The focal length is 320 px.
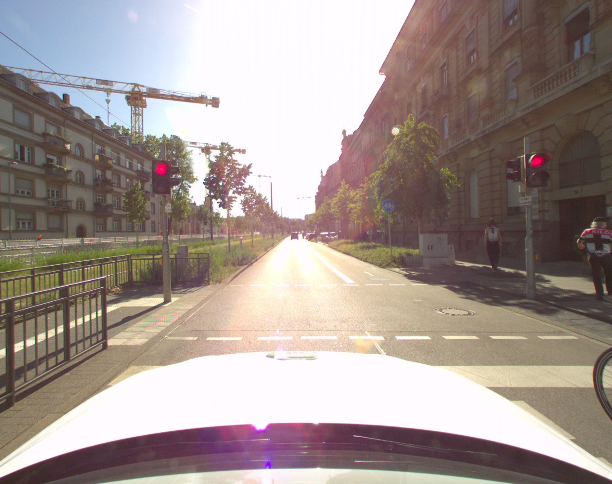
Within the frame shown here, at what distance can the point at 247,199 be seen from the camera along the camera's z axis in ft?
84.4

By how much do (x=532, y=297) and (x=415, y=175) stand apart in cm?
912

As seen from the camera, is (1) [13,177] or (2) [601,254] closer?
(2) [601,254]

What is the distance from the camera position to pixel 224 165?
16.1m

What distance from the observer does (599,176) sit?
38.1 ft

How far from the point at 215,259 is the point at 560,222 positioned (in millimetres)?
14294

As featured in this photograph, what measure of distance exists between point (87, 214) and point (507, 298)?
141 ft

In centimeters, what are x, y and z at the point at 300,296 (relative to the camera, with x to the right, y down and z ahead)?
(-16, 129, 761)

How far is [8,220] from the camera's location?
2592cm

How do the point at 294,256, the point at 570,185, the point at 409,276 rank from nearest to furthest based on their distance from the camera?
the point at 409,276, the point at 570,185, the point at 294,256

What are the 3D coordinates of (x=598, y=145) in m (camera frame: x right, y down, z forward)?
(10.12, -3.33, 11.48)

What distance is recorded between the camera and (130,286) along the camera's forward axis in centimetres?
918

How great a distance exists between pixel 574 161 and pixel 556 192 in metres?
1.28

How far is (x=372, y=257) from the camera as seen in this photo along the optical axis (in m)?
17.3

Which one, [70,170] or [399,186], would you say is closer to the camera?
[399,186]

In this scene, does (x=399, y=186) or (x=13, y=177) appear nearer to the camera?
(x=399, y=186)

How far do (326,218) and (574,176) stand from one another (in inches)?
1650

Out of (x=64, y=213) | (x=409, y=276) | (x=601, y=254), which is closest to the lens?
(x=601, y=254)

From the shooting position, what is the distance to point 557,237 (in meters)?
13.6

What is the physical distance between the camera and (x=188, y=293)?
800 cm

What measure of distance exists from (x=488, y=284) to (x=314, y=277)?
5209mm

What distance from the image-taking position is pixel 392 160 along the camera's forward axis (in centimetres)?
1581

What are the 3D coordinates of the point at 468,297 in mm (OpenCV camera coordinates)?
(3791, 1294, 7705)
